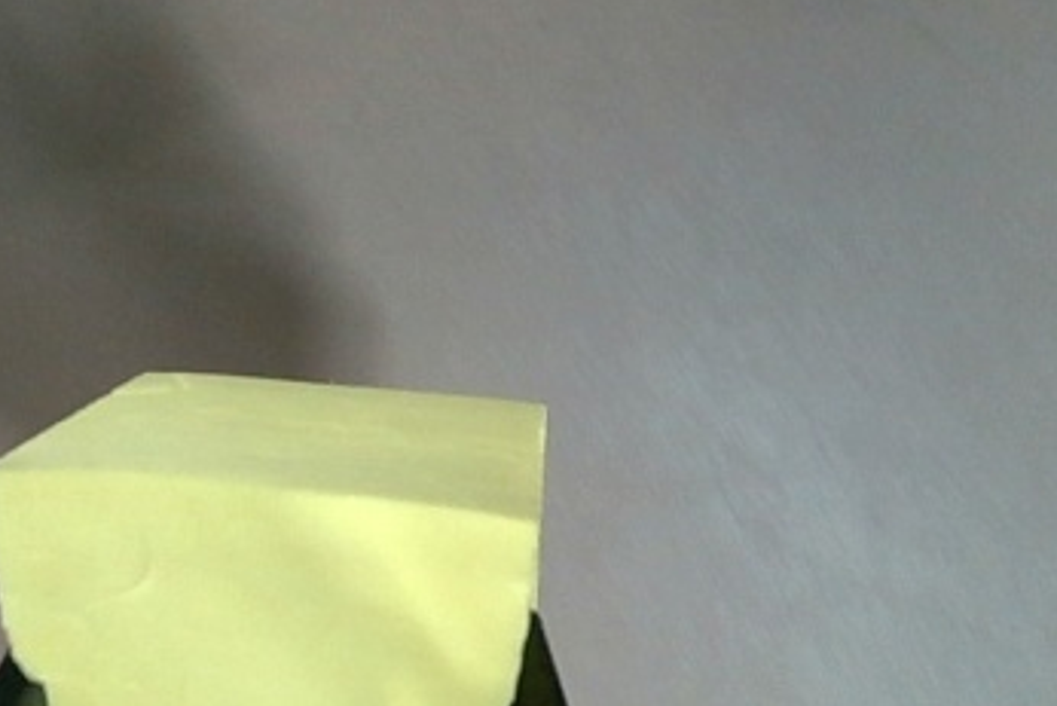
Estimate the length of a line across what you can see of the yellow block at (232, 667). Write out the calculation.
Real size ~ 5.7 cm
Edges: (25, 667), (517, 667)
Size in the image = 517 - 25 = 492 px
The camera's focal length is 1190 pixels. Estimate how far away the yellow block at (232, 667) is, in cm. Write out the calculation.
Distance = focal length * real size / size in the image = 1190 * 5.7 / 492 = 13.8 cm
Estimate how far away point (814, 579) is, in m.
0.26
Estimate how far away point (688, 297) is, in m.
0.26
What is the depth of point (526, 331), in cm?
26.4
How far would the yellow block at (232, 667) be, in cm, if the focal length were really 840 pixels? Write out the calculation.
Distance = focal length * real size / size in the image = 840 * 5.7 / 492 = 9.7 cm
